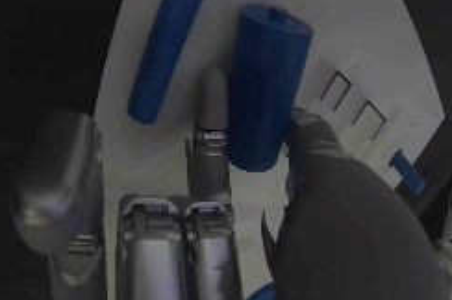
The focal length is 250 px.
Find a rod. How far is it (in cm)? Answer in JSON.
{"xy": [165, 45], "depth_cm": 8.8}
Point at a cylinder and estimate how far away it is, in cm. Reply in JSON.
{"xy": [267, 80], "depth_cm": 10.3}
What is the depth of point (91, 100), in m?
0.100
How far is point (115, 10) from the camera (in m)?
0.085
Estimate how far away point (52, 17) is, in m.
0.075
